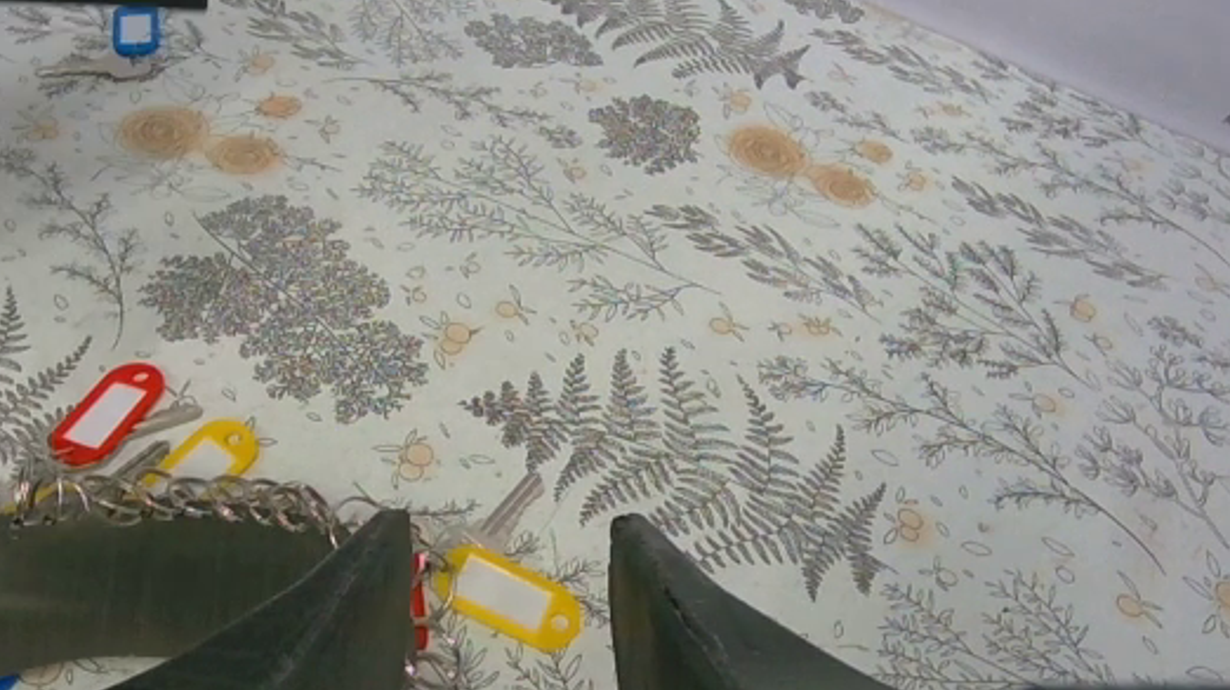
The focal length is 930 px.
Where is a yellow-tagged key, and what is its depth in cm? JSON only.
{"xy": [481, 582], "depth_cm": 29.7}
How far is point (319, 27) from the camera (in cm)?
48.1
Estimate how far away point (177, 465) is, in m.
0.313
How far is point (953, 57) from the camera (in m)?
0.528
